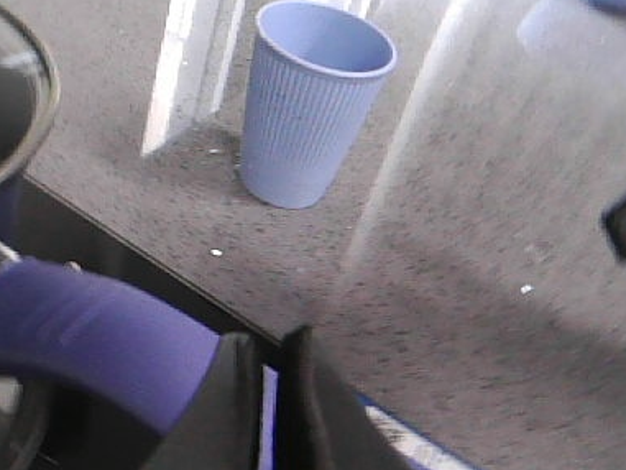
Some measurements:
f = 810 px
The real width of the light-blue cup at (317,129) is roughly 72mm.
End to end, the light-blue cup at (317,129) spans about 124mm.
